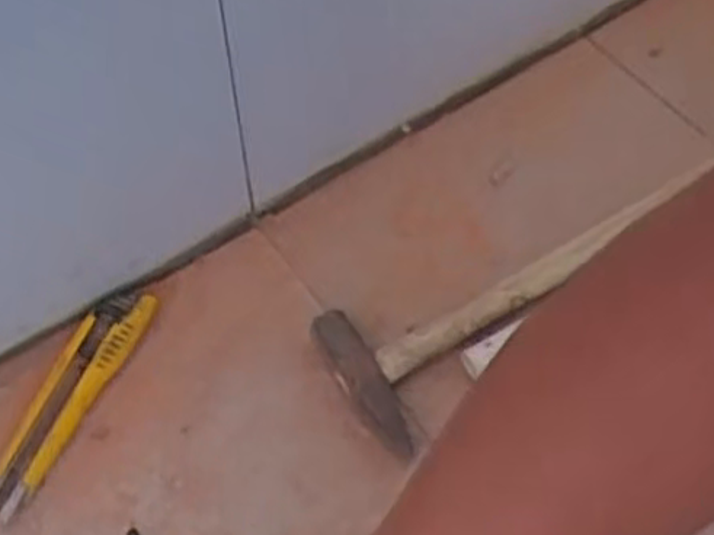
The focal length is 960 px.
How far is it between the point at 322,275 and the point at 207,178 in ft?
0.322

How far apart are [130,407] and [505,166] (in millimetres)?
305

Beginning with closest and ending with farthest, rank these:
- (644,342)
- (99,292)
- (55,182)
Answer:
(644,342) → (55,182) → (99,292)

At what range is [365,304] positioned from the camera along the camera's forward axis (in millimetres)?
612

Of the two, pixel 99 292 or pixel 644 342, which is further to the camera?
pixel 99 292

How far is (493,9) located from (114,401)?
0.422 m

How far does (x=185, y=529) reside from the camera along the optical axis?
1.773 ft

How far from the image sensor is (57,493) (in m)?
0.552

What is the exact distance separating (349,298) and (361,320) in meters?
0.020

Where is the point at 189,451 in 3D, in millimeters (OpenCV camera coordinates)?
(-99, 109, 564)

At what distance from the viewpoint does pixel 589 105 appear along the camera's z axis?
709 mm

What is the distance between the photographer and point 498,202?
670mm

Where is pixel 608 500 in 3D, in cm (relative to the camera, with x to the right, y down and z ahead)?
(7.5, 6.9, 28.8)

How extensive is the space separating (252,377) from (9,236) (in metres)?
0.166

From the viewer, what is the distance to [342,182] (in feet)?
2.204

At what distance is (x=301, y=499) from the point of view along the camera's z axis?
54.6cm

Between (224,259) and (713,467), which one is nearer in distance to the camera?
(713,467)

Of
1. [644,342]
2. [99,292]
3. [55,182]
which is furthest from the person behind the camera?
[99,292]

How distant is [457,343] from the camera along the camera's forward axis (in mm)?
584

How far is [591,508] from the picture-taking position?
0.289 meters

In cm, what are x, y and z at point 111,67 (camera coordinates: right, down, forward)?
(-13.2, -10.8, 51.3)

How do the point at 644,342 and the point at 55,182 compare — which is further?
the point at 55,182

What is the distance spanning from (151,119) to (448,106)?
9.68 inches
